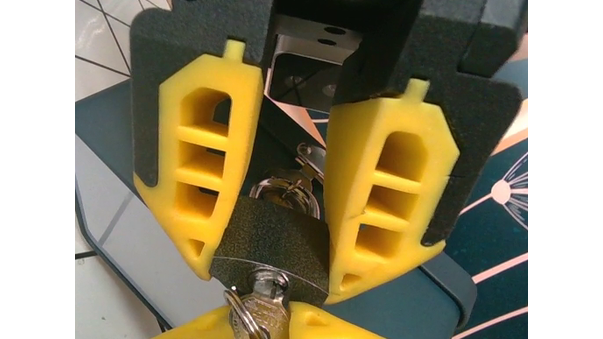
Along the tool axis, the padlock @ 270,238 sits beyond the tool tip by 1.0 centimetres.
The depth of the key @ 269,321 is 8.0 centimetres.
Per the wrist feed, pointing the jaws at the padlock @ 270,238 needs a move up.
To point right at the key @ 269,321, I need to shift 0.2 centimetres right and 1.1 centimetres up.
